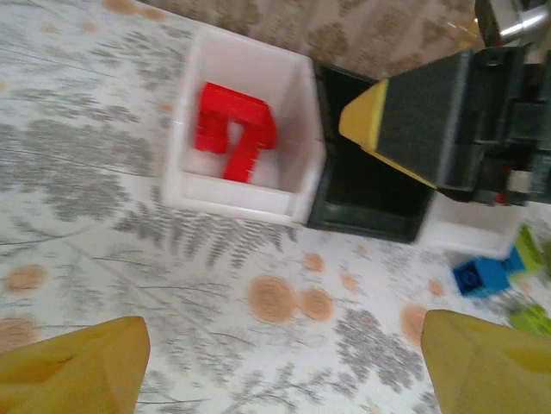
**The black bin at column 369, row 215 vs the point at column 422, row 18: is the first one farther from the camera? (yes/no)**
No.

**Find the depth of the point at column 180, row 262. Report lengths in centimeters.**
26.7cm.

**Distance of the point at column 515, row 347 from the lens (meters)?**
0.070m.

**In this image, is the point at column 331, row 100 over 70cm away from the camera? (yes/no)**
No.

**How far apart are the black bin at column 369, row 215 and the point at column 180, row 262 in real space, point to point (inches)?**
6.7in.

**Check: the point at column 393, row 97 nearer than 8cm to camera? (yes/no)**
No.

